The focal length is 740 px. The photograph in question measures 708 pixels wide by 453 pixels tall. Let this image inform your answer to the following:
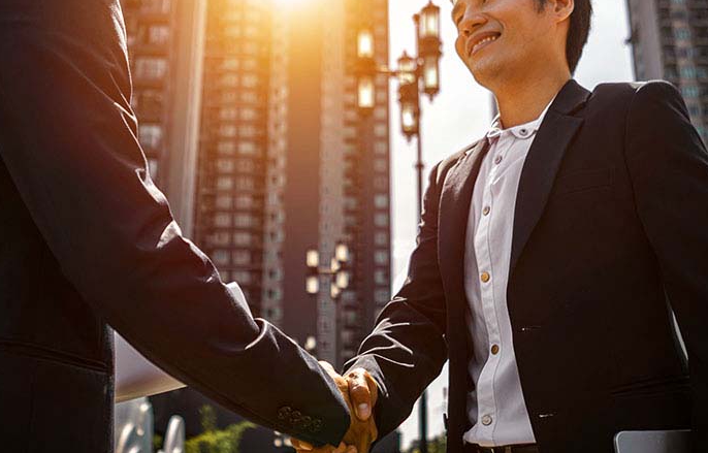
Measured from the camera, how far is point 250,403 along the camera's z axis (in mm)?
1504

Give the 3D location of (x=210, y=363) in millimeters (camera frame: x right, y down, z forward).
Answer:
(-276, 262, 1421)

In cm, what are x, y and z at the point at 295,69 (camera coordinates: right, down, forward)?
(-585, -1575, 7326)

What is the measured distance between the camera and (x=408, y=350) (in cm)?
256

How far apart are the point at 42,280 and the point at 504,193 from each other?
4.50 ft

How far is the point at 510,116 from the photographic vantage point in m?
2.49

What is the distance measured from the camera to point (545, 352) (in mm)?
1904

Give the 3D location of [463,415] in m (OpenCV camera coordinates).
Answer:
(0.32, 0.54, 2.15)

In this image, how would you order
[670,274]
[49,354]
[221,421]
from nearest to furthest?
1. [49,354]
2. [670,274]
3. [221,421]

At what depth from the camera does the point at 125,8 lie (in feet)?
159

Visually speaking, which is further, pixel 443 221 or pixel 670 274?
pixel 443 221

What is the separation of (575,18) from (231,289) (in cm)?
168

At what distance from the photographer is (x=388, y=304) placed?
2708mm

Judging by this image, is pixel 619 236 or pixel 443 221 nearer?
pixel 619 236

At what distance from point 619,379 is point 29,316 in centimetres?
133

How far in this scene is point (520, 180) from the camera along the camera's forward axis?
82.8 inches

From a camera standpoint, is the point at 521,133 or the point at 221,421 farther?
the point at 221,421

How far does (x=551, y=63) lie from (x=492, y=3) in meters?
0.28

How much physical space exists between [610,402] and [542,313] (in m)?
0.27

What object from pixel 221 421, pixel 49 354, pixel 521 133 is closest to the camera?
pixel 49 354

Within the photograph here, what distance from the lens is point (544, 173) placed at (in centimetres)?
206

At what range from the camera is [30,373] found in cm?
128

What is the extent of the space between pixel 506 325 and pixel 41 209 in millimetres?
1292
